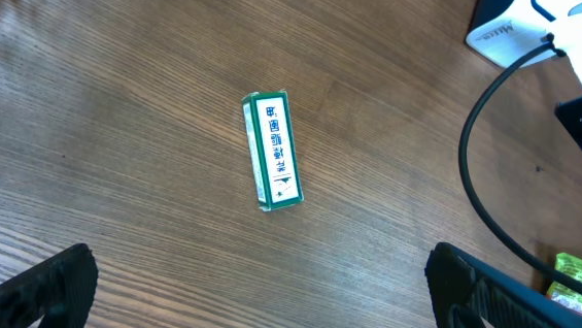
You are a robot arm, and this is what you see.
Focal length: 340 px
Is the gripper misaligned with the green box at (266, 109) by more than 0.38 inches? Return a boolean.
True

i'm wondering: would 20 inches forward take the fingertips past the green box at (266, 109)? Return a boolean.
True

In camera terms, the target is the white printed label at (275, 132): what left/right, up/down and forward/back move should the green box at (266, 109) make to get there?
Right by 0.3 inches, down by 0.7 inches, forward by 0.1 inches.

